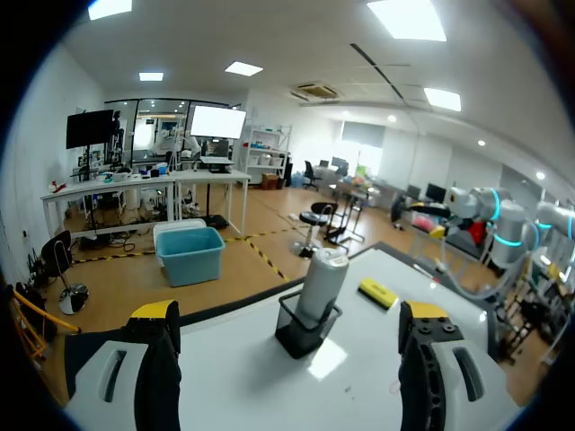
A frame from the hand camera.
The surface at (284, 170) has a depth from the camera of 5.05 meters.
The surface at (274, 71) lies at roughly 2.70 meters from the camera.
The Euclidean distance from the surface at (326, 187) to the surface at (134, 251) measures 4.88 meters.
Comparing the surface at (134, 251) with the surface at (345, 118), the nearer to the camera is the surface at (134, 251).
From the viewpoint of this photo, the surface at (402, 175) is 4.03 meters away.
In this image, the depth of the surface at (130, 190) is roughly 2.63 meters.
